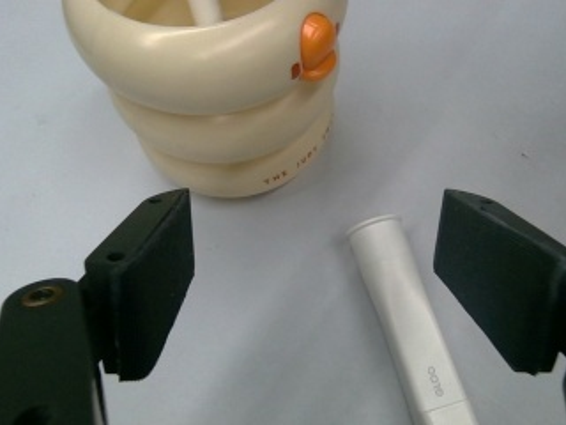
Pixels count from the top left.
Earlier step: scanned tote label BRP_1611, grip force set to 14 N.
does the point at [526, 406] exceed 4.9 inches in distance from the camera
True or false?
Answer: true
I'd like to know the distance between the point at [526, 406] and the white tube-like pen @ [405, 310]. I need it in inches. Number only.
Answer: 2.6
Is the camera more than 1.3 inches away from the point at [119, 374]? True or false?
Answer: true
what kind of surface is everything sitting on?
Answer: The objects are on a plain, smooth, light grey surface.
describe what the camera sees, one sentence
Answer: Two black gripper fingers are over a pale surface with a white tube-like object between them and a cream ringed container with an orange beak-like detail behind.
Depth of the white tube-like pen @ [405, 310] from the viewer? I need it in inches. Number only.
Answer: 6.1
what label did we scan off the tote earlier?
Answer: BRP_1611
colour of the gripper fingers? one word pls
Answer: Black
